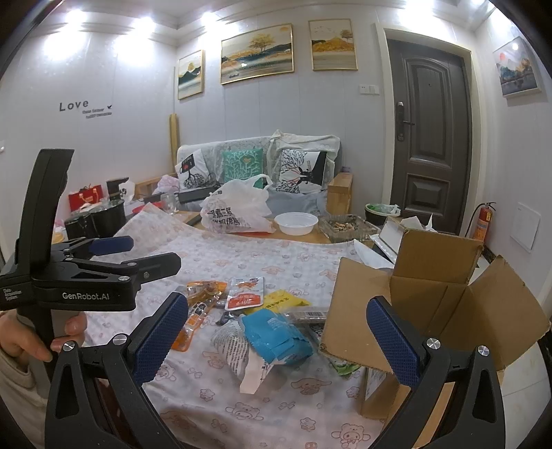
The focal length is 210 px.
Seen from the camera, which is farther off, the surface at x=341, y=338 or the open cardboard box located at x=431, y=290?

open cardboard box located at x=431, y=290

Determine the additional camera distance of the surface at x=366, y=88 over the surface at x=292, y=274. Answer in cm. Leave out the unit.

88.3

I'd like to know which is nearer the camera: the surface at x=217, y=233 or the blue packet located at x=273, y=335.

blue packet located at x=273, y=335

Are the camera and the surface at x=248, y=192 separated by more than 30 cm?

yep

